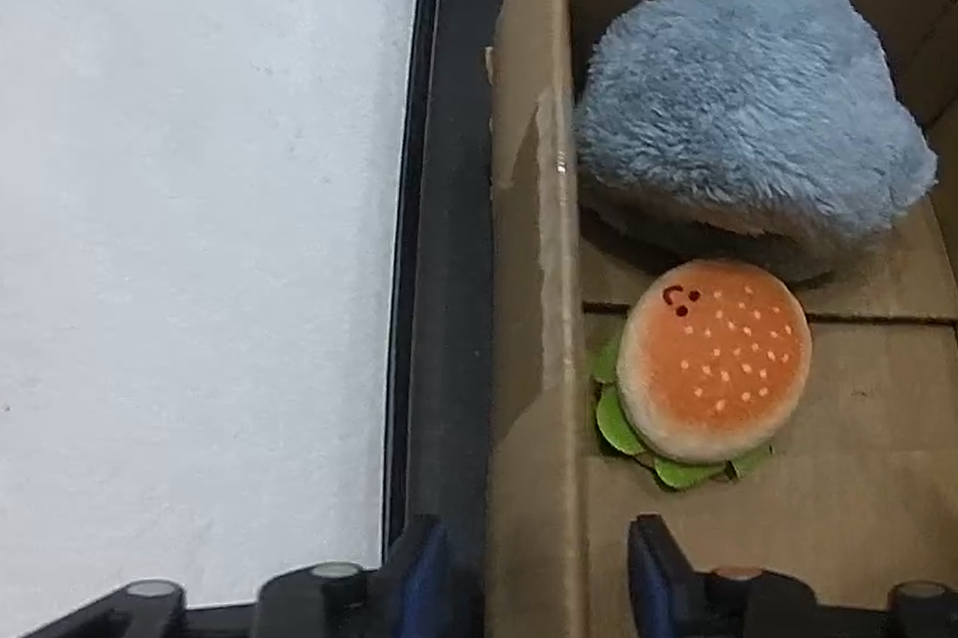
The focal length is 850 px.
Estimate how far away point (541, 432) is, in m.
0.14
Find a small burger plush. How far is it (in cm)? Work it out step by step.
Location: (704, 373)
Edges: (628, 316), (782, 425)
Size in the image = sqrt((782 - 628)**2 + (425 - 316)**2) = 189 px
Real size ~ 4.8 cm
Depth = focal length * real size / size in the image = 850 * 4.8 / 189 = 21.6 cm
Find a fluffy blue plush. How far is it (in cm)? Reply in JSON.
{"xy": [742, 122], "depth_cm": 18.3}
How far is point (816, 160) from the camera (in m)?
0.19
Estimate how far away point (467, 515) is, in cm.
21.9
